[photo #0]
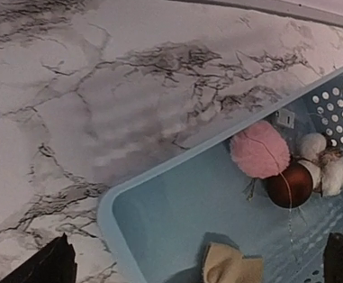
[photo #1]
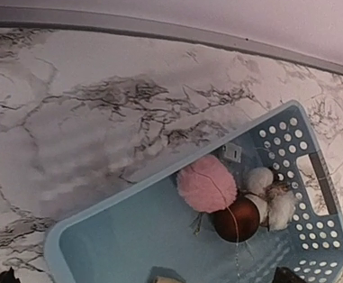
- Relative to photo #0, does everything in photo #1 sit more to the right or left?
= left
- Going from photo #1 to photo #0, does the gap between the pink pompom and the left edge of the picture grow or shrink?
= grow
